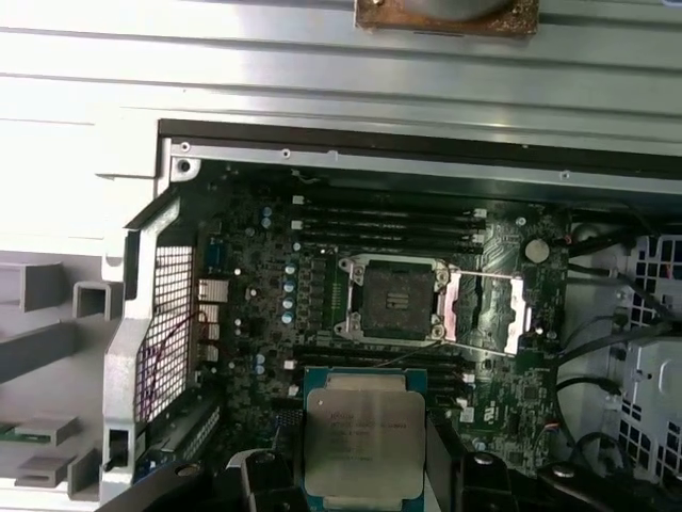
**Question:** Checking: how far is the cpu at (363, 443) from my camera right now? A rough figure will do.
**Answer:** Roughly 0.15 meters.

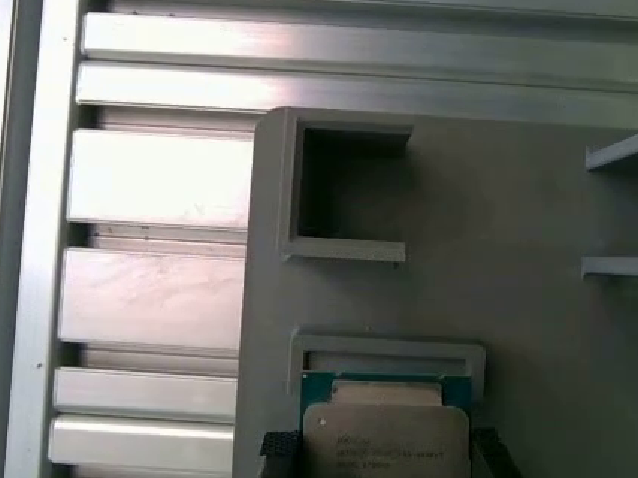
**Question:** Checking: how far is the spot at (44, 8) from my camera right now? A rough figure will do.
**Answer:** Roughly 0.20 meters.

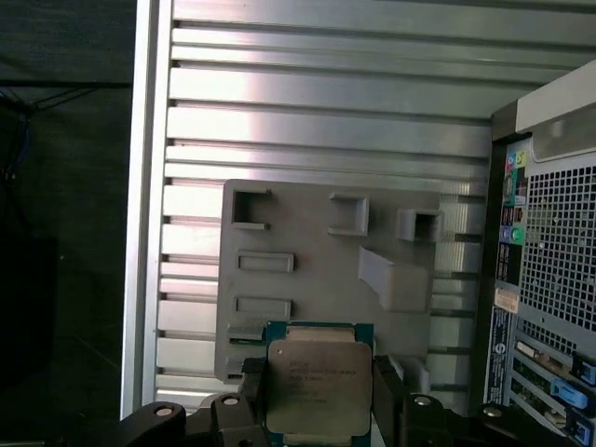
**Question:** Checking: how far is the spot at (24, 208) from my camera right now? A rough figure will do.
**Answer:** Roughly 1.23 meters.

